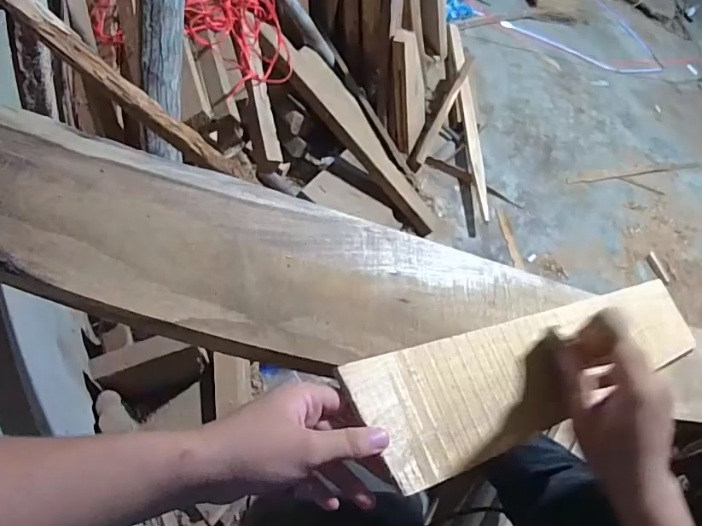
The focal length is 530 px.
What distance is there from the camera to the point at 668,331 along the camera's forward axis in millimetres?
531

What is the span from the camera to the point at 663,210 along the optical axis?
1.785 metres

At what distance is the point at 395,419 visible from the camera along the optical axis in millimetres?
360

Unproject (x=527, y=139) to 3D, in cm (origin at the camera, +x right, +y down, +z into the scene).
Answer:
(61.5, -44.5, 176.8)

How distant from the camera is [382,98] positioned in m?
1.483

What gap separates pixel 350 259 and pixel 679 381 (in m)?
0.413

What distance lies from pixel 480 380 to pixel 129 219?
1.004 feet

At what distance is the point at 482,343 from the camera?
1.416 feet

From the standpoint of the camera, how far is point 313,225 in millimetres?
451

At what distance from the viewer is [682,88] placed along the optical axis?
7.891ft

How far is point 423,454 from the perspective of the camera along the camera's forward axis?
0.351 m

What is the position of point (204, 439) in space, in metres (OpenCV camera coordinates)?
(-0.093, 0.104, 0.299)

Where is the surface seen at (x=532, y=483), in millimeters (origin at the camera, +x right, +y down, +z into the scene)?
(267, 348, 733)

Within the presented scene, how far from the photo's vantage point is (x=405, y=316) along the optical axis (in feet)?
1.418

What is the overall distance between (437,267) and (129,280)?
0.881ft
